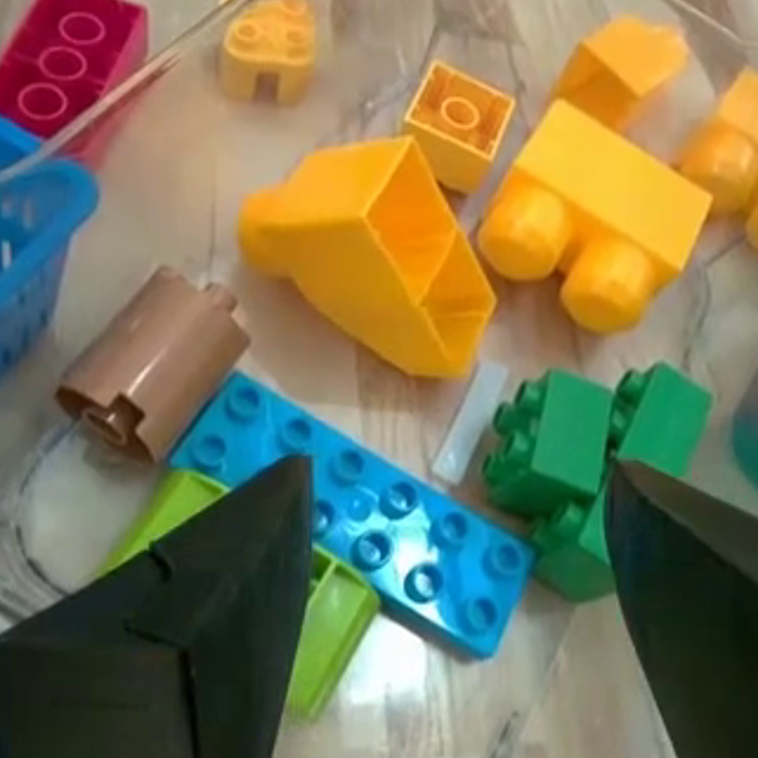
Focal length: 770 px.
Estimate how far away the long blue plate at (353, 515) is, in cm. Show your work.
Physical size ~ 9.6 cm
Edges: (199, 423), (513, 612)
Size in pixels = sqrt((513 - 199)**2 + (612 - 423)**2) = 366 px
Depth = focal length * physical size / size in pixels = 770 * 9.6 / 366 = 20.2 cm
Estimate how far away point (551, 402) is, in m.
0.207
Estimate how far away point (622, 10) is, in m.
0.356
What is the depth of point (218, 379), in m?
0.200
